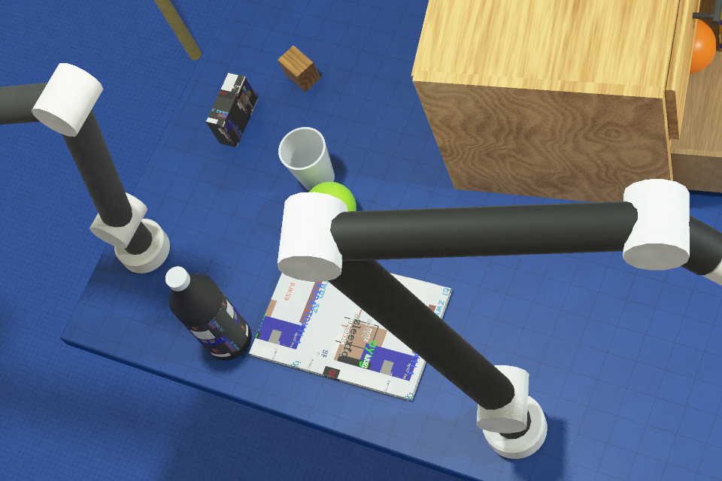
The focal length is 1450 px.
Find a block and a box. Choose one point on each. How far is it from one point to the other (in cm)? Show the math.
Block: at (298, 68), depth ≈ 221.7 cm
Box: at (232, 110), depth ≈ 219.3 cm
Offset across the image ≈ 11.9 cm
Depth offset = 221.7 - 219.3 = 2.4 cm
Distance = sqrt(offset across the image^2 + depth offset^2) = sqrt(11.9^2 + 2.4^2) = 12.1 cm
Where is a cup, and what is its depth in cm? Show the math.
Position in the image: (307, 157)
Opposite edges: (294, 129), (316, 184)
Span in pixels = sqrt((316 - 294)^2 + (184 - 129)^2) = 59 px
Actual span ≈ 8.6 cm
Distance from the camera = focal length * actual span / span in pixels = 1450 * 8.6 / 59 = 211.4 cm
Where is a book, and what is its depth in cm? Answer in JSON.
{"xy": [341, 336], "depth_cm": 204.7}
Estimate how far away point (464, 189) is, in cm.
210.9
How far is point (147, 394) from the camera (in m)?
2.867
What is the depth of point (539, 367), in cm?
196.9
